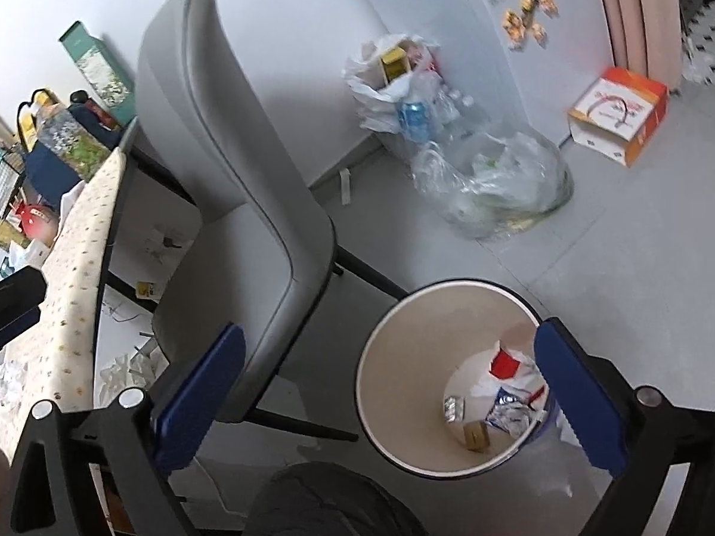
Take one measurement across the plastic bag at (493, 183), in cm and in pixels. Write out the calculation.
Real span ≈ 27.9 cm
Edge pixels: (478, 129), (508, 235)
Span in pixels = √((508 - 478)² + (235 - 129)²) = 110 px
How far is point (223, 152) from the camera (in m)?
0.42
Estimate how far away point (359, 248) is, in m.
1.14
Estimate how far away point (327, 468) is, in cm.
35.2
